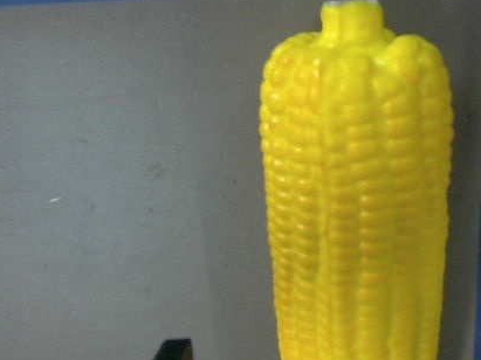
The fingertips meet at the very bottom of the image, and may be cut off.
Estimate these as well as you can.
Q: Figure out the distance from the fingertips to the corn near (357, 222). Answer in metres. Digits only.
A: 0.053
